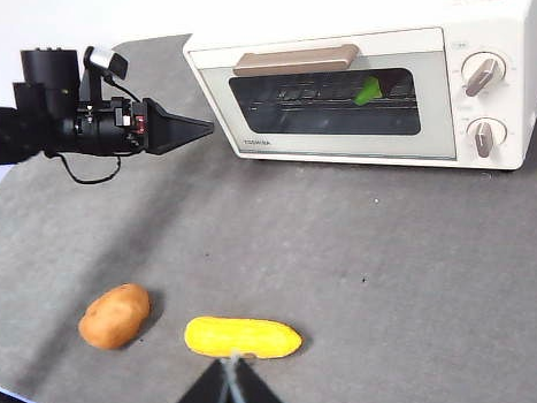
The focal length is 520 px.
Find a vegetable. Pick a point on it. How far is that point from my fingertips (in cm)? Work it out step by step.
Where the fingertips would meet: pixel (230, 371), depth ≈ 13.4 cm
Vegetable: pixel (110, 324), depth ≈ 61.7 cm
Forward = object depth - fingertip depth = 61.7 - 13.4 = 48.3 cm
Right of the fingertips ≈ -14.3 cm
Down from the fingertips ≈ 3.7 cm
Distance = √(forward² + right² + down²) = √(48.3² + (-14.3)² + 3.7²) = 50.5 cm
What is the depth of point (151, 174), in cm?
84.0
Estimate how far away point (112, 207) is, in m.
0.829
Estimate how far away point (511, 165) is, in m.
0.544
